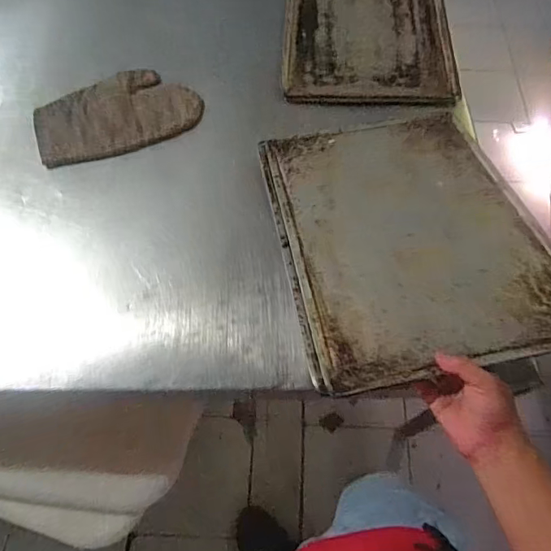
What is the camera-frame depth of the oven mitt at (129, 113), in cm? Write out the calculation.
Edges: (37, 149), (199, 95)
Physical size across the view ≈ 31.8 cm
Apparent size = √((199 − 37)² + (149 − 95)²) = 171 px
Focal length ≈ 460 px
Depth = focal length × physical size ÷ apparent size = 460 × 31.8 ÷ 171 = 85.5 cm
